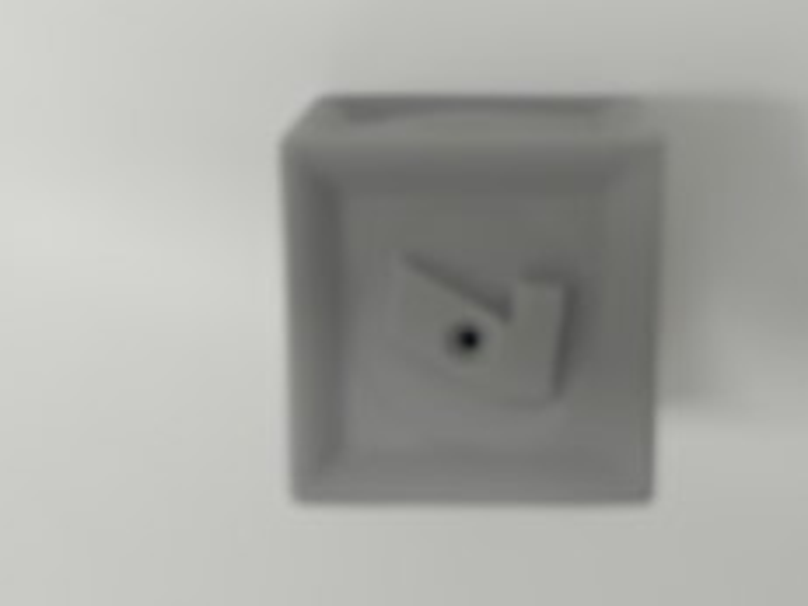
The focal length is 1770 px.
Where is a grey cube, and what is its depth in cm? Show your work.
Location: (473, 232)
Edge pixels: (292, 299), (655, 299)
Span in the image = 655 − 292 = 363 px
Physical span ≈ 5.2 cm
Depth = focal length × physical span / span in the image = 1770 × 5.2 / 363 = 25.4 cm
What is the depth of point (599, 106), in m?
0.30
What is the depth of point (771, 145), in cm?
30.1
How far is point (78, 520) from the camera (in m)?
0.32
